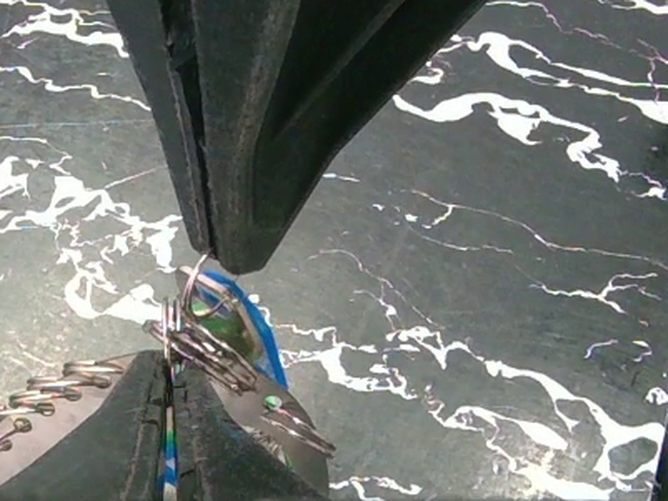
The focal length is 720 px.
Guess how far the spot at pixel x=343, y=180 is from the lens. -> Approximately 31.3 cm
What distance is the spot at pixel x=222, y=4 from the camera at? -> Approximately 8.6 cm
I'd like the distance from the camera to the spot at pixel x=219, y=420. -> Approximately 10.3 cm
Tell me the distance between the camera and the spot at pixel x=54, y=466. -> Approximately 8.1 cm
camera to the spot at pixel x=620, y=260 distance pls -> Approximately 30.0 cm
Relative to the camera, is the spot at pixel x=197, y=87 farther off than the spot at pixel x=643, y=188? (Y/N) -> N
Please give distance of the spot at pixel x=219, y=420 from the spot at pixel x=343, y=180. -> Approximately 21.7 cm
